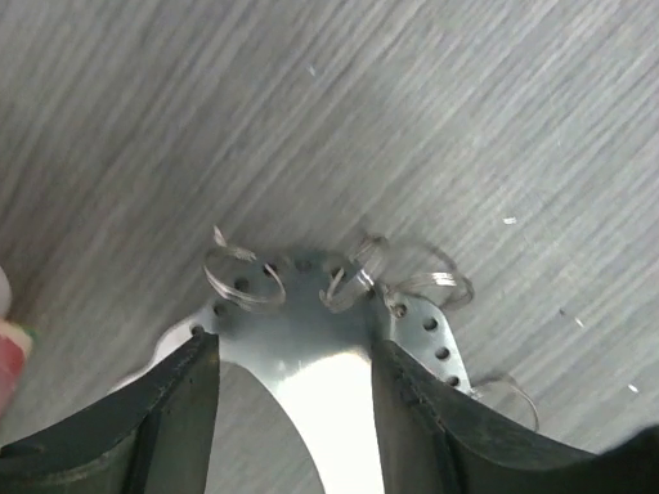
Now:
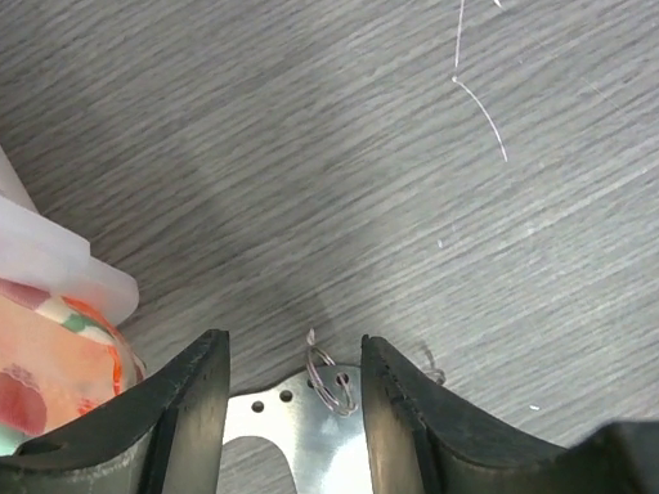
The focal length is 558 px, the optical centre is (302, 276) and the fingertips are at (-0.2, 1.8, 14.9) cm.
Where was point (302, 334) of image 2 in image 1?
[207, 237]
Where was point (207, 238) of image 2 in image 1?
[63, 174]
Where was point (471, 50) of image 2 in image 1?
out of view
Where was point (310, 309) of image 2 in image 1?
[203, 207]
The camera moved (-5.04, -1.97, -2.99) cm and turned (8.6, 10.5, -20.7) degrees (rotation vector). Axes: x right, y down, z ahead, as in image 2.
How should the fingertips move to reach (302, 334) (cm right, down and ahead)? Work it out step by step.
Match in image 1: (207, 237)
Lens distortion: small
Without the rotation = (207, 237) rotated by (-8.6, -10.5, 20.7) degrees = (106, 268)
Shift in x = 106 - 302 = -196 px
Pixels from centre = 106 - 302 = -196 px
Depth = (focal length · move right - pixels from centre · move ahead) / shift = (558 · (-5.04) - (-196) · (-2.99)) / (-196) = (-2812.32 - 586.04) / (-196) = -3398.36 / (-196) = 17.3 cm
Right of the camera = (x - centre x) · depth / focal length = (302 - 302) · 17.3 / 558 = 0.0 cm
Down from the camera = (y - centre y) · depth / focal length = (334 - 276) · 17.3 / 558 = 1.8 cm
Offset = (right, down, depth) - fingertips = (0.0, 1.8, 17.3) - (-0.2, 1.8, 14.9) = (0.2, 0.0, 2.4) cm
Is that point where the fingertips would close? no
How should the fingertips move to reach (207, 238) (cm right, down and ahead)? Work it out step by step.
Match in image 1: (63, 174)
Lens distortion: small
Without the rotation = (63, 174) rotated by (-8.6, -10.5, 20.7) degrees = (-16, 150)
Shift in x = -16 - 207 = -223 px
Pixels from centre = -16 - 302 = -318 px
Depth = (focal length · move right - pixels from centre · move ahead) / shift = (558 · (-5.04) - (-318) · (-2.99)) / (-223) = (-2812.32 - 950.82) / (-223) = -3763.14 / (-223) = 16.9 cm
Right of the camera = (x - centre x) · depth / focal length = (207 - 302) · 16.9 / 558 = -2.9 cm
Down from the camera = (y - centre y) · depth / focal length = (238 - 276) · 16.9 / 558 = -1.2 cm
Offset = (right, down, depth) - fingertips = (-2.9, -1.2, 16.9) - (-0.2, 1.8, 14.9) = (-2.7, -3.0, 2.0) cm
Is that point where the fingertips would close? no
